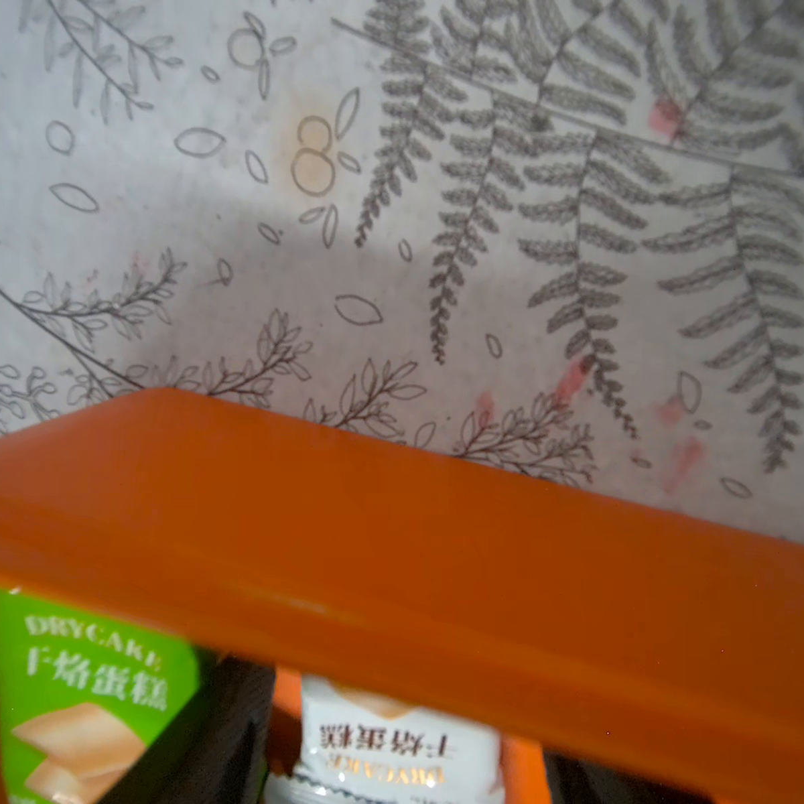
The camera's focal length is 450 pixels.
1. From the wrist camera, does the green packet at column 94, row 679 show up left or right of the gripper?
Left.
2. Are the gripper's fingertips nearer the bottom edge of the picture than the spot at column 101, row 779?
No.
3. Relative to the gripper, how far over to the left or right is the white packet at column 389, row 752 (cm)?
0.4 cm to the left.
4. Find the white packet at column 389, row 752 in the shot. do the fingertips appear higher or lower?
Higher.
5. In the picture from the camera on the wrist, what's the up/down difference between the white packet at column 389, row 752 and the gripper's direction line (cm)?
2.2 cm down.
